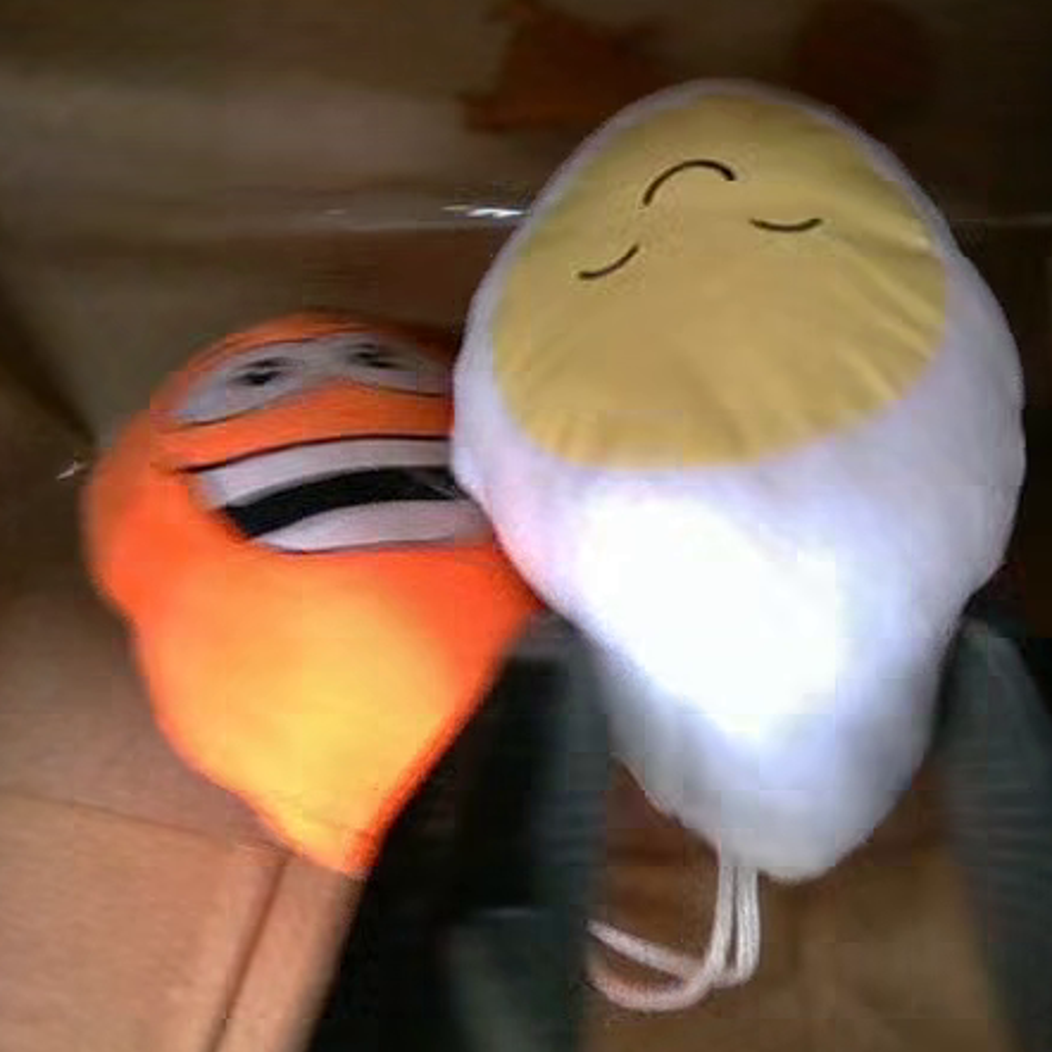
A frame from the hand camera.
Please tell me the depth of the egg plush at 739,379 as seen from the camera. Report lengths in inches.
3.4
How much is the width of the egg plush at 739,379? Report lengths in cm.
5.4
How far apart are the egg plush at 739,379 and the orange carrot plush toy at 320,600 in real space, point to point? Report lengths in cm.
7.3
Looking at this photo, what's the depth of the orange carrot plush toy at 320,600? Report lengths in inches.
5.1
